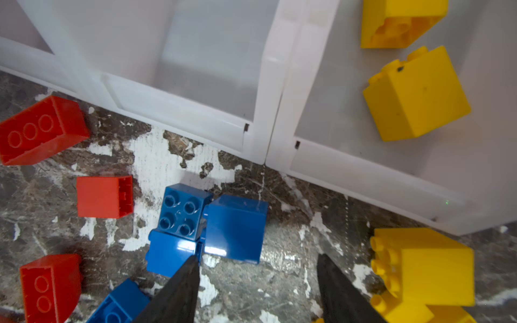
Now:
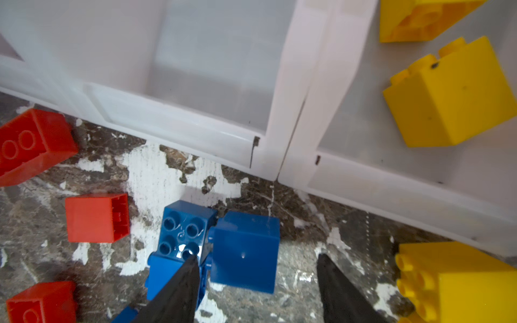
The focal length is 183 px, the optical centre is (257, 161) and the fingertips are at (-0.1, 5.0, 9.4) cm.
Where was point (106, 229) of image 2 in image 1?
[112, 206]
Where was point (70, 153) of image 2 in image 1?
[82, 137]
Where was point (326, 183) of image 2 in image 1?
[306, 166]
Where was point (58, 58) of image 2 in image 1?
[82, 51]
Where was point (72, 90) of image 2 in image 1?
[91, 79]
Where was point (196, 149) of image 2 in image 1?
[196, 134]
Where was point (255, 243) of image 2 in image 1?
[243, 220]
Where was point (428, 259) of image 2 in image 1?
[398, 241]
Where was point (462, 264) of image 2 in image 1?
[423, 243]
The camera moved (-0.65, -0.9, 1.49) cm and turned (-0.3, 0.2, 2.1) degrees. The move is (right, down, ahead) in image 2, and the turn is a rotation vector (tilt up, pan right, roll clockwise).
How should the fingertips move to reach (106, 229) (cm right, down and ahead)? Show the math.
In image 1: (112, 206)
Lens distortion: small
Corrected for the turn = (112, 206) rotated by (0.3, -0.2, -2.1) degrees = (113, 210)
Shift in y = 210 - 229 = -19 px
Pixels from centre = 210 - 161 = 49 px
Depth = (focal length × move down - pixels from centre × move ahead) / shift = (183 × (-0.9) - 49 × 1.49) / (-19) = (-164.7 - 73.01) / (-19) = -237.71 / (-19) = 12.5 cm
Right of the camera ≈ -10.4 cm
Down from the camera ≈ 4.3 cm
Offset = (right, down, depth) - fingertips = (-10.4, 4.3, 12.5) - (-0.1, 5.0, 9.4) = (-10.3, -0.7, 3.1) cm
Would the fingertips close on that exact spot? no
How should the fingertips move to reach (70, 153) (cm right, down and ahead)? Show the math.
In image 1: (82, 137)
Lens distortion: small, but non-square pixels can throw off triangulation
Depth by eye ≈ 14.0 cm
Right of the camera ≈ -14.5 cm
Down from the camera ≈ -0.6 cm
Offset = (right, down, depth) - fingertips = (-14.5, -0.6, 14.0) - (-0.1, 5.0, 9.4) = (-14.4, -5.6, 4.6) cm
Would the fingertips close on that exact spot? no
